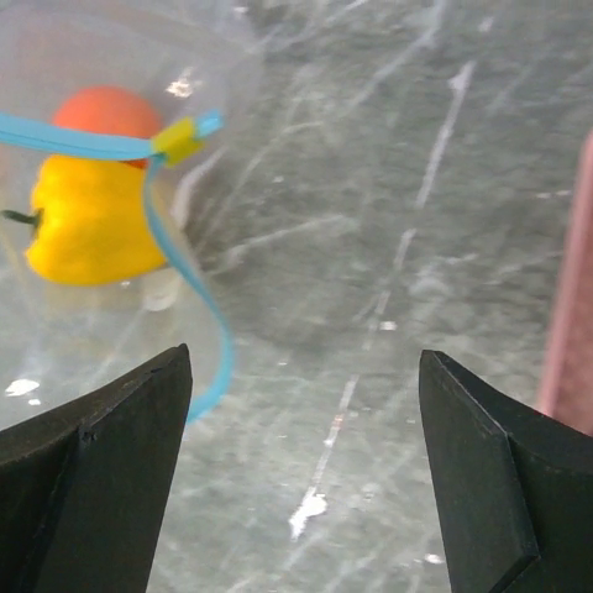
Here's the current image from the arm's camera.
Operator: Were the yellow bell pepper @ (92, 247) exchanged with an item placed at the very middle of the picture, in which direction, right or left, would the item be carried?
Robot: left
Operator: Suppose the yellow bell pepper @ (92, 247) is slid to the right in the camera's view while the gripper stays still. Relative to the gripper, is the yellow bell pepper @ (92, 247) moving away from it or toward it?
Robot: toward it
